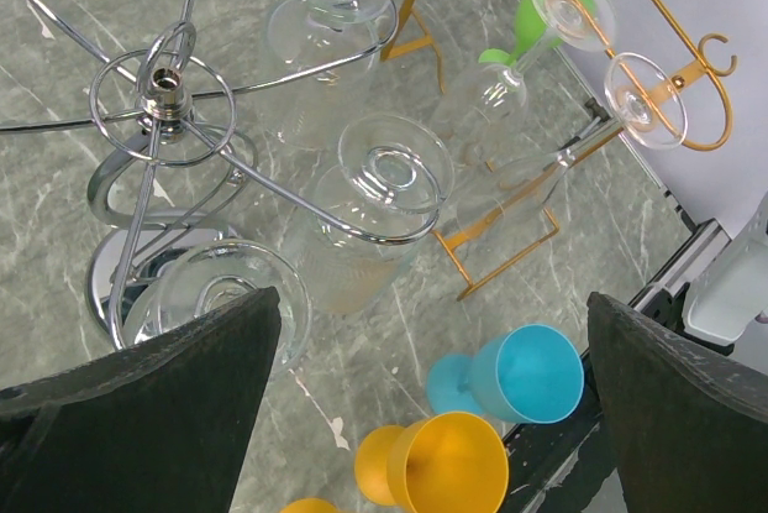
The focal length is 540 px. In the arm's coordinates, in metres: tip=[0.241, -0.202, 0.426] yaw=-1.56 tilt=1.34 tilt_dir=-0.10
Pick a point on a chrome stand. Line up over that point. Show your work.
Chrome stand: at (163, 85)
Where the gripper would land: (261, 424)
Gap right in the image ≈ -0.091 m
Gap up in the image ≈ 0.098 m
Image right, in the arm's axes = (cos(yaw), sin(yaw)) = (cos(-1.56), sin(-1.56)) = (0.011, -1.000)
Image up, in the arm's axes = (-sin(yaw), cos(yaw)) = (1.000, 0.011)
Move = gap right · image right + gap up · image up = -0.091 · (0.011, -1.000) + 0.098 · (1.000, 0.011) = (0.097, 0.092) m
Goal = tip + move = (0.241, -0.202) + (0.097, 0.092) = (0.338, -0.110) m
Distance to move = √(0.097² + 0.092²) = 0.134 m
Lined up before moving (within 0.02 m)? 0.134 ≥ 0.02, so no
